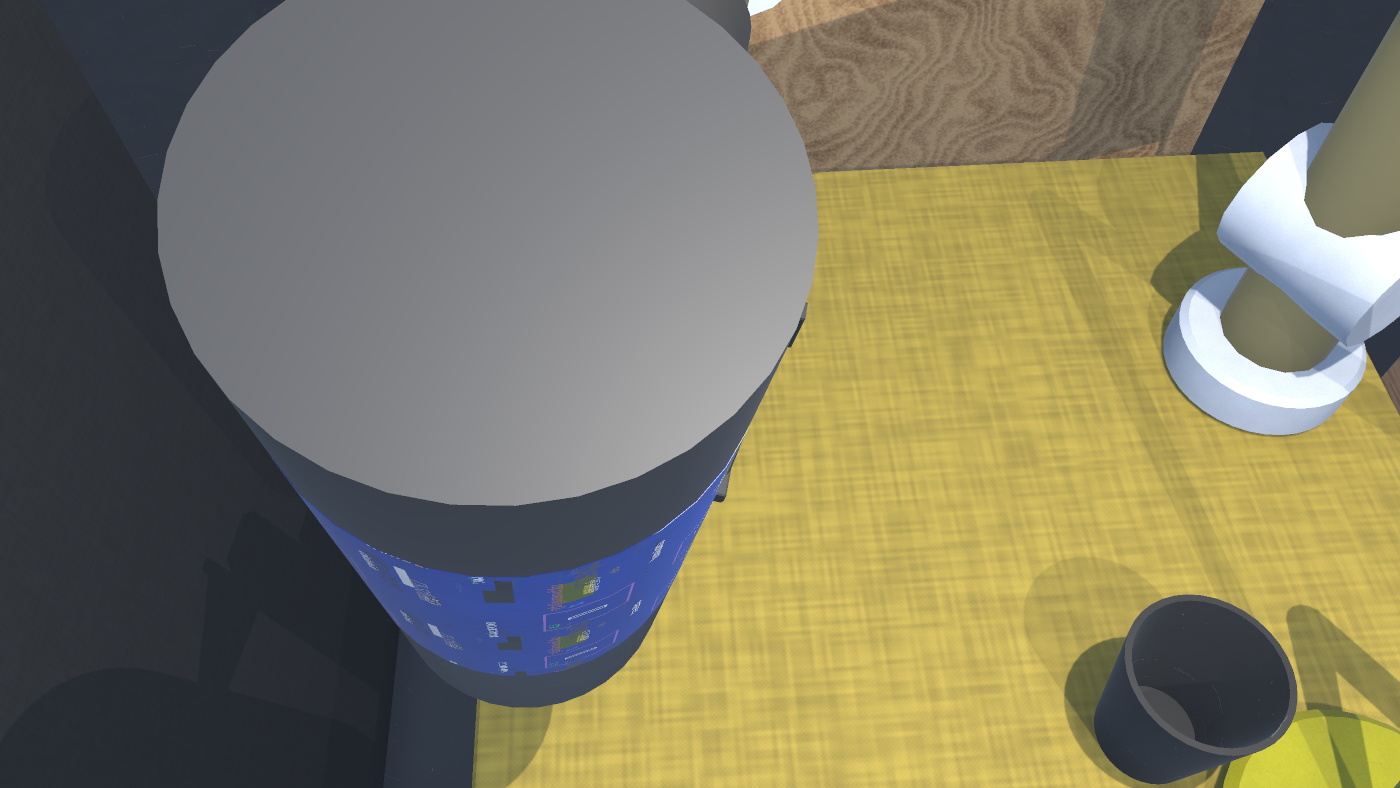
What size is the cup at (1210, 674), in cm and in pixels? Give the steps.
True size ≈ 8.8 cm
Opposite edges: (1094, 716), (1282, 649)
Size in the image = √((1282 - 1094)² + (716 - 649)²) = 200 px
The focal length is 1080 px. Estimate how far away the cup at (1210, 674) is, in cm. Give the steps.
Depth = focal length × true size / size in the image = 1080 × 8.8 / 200 = 47.5 cm
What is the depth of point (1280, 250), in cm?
54.4
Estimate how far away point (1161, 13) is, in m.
0.77
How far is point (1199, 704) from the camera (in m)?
0.51
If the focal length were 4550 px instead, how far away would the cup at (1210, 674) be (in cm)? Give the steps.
Depth = focal length × true size / size in the image = 4550 × 8.8 / 200 = 200.2 cm
